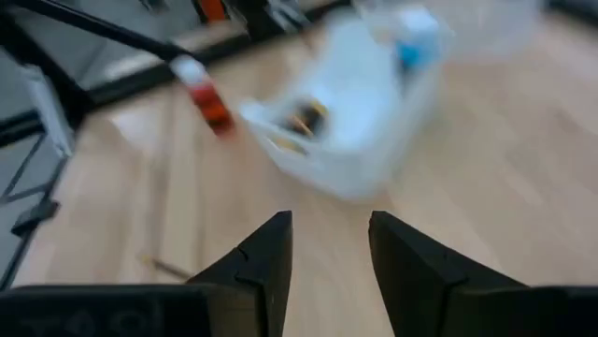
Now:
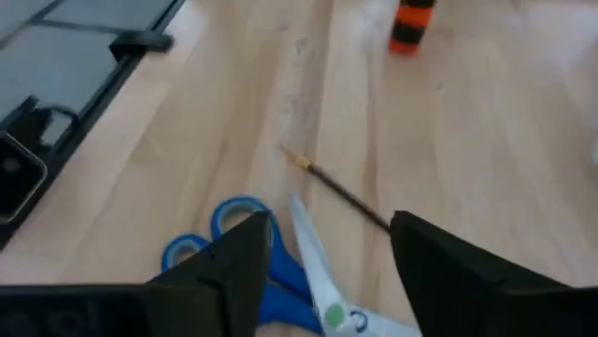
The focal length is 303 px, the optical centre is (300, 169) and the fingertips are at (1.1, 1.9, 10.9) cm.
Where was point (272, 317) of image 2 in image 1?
out of view
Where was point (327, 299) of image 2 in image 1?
out of view
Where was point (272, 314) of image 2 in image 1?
out of view
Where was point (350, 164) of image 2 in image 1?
[186, 243]
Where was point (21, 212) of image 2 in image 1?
out of view
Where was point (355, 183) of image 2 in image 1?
[189, 256]
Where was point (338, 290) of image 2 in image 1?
out of view
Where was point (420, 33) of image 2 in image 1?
[225, 119]
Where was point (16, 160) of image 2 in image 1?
out of view
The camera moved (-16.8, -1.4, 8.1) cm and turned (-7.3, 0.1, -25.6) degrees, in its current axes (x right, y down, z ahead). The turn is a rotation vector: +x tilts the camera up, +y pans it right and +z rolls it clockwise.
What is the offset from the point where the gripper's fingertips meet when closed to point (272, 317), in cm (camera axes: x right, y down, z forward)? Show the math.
Same point in image 1: out of view, so can't triangulate
Depth by eye: about 15.8 cm
Right of the camera = (x - centre x) * depth / focal length = (272 - 300) * 15.8 / 303 = -1.5 cm
Down from the camera = (y - centre y) * depth / focal length = (317 - 169) * 15.8 / 303 = 7.7 cm
Offset = (right, down, depth) - fingertips = (-1.5, 7.7, 15.8) - (1.1, 1.9, 10.9) = (-2.6, 5.8, 4.9) cm
Is that point where the fingertips would close? no
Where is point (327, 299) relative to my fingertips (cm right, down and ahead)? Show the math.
Same point in image 1: out of view, so can't triangulate
Depth by eye: about 15.9 cm
Right of the camera = (x - centre x) * depth / focal length = (327 - 300) * 15.9 / 303 = 1.4 cm
Down from the camera = (y - centre y) * depth / focal length = (299 - 169) * 15.9 / 303 = 6.8 cm
Offset = (right, down, depth) - fingertips = (1.4, 6.8, 15.9) - (1.1, 1.9, 10.9) = (0.3, 4.9, 5.0) cm
Is that point where the fingertips would close? no
